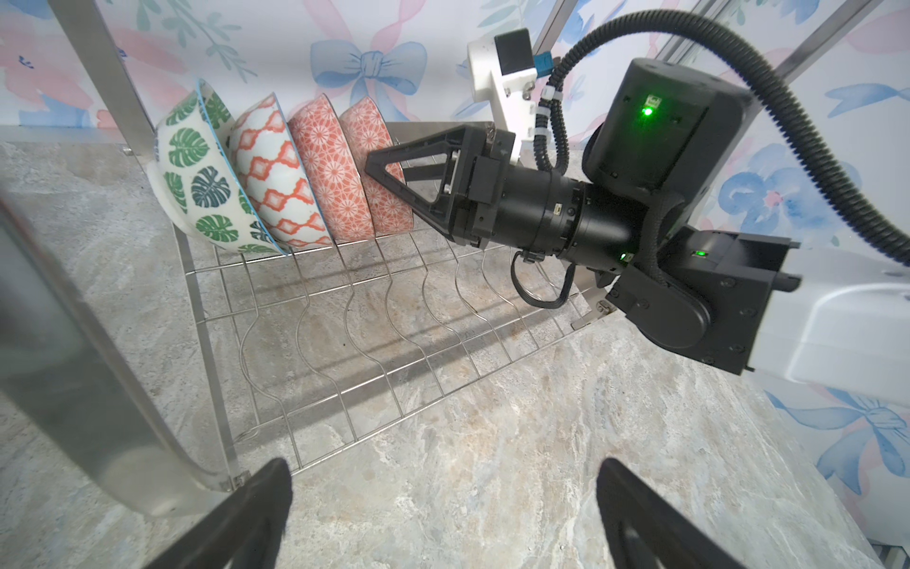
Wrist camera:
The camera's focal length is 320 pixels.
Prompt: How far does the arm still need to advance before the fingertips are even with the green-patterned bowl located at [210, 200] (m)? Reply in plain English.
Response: Ignoring sideways offset, the green-patterned bowl located at [210, 200] is ahead of the fingertips along the approach axis by 0.145 m.

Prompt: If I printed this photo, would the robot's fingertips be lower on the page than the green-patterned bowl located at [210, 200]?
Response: Yes.

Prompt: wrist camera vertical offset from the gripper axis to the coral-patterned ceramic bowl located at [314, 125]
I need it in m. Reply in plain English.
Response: Looking through the wrist camera, the vertical separation between the gripper's forward line and the coral-patterned ceramic bowl located at [314, 125] is 0.085 m up.

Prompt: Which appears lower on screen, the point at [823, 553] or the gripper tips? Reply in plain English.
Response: The point at [823, 553] is lower in the image.

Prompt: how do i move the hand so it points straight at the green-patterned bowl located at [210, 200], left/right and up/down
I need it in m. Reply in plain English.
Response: To aim the arm at the green-patterned bowl located at [210, 200], jog it 0.148 m to the left and 0.046 m up.

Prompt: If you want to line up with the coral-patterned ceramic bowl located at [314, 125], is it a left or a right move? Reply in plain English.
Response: Compared with the jaws, the coral-patterned ceramic bowl located at [314, 125] is off to the left.

